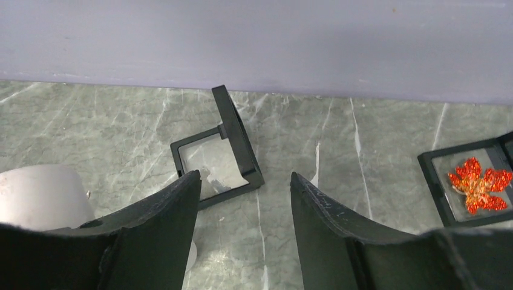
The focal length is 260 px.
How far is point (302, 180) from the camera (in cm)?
12.5
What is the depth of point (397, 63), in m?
0.22
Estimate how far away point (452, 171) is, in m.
0.23
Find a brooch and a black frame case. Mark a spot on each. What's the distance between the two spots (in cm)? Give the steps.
Brooch: pixel (472, 185), depth ≈ 21.9 cm
Black frame case: pixel (230, 130), depth ≈ 17.9 cm
Gap in the image plane ≈ 20.6 cm
Depth gap = 21.9 − 17.9 = 4.0 cm
Straight-line distance = √(gap in the image plane² + depth gap²) = √(20.6² + 4.0²) = 21.0 cm
